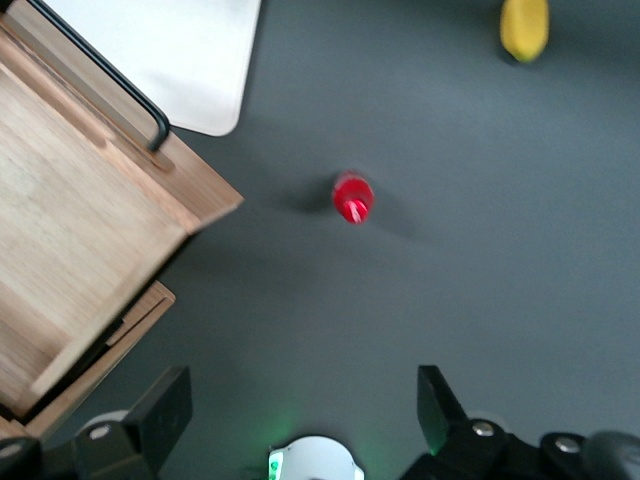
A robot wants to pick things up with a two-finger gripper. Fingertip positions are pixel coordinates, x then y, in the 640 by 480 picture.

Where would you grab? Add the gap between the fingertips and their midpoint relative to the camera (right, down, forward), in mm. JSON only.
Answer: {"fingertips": [[348, 235], [359, 173]], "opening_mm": 74, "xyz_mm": [34, -41, 450]}

